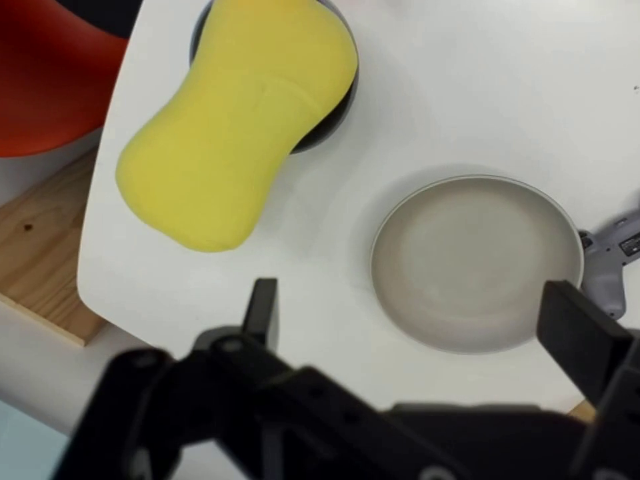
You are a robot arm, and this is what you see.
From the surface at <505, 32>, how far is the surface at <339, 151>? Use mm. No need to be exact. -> ~202 millimeters.
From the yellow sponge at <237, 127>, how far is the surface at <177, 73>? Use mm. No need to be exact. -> ~204 millimeters.
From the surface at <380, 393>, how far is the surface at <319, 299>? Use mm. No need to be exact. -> ~179 millimeters.
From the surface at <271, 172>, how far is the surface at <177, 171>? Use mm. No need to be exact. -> ~77 millimeters.
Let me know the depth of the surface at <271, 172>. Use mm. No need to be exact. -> ~411 millimeters.
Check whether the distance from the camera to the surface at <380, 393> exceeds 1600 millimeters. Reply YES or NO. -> NO.
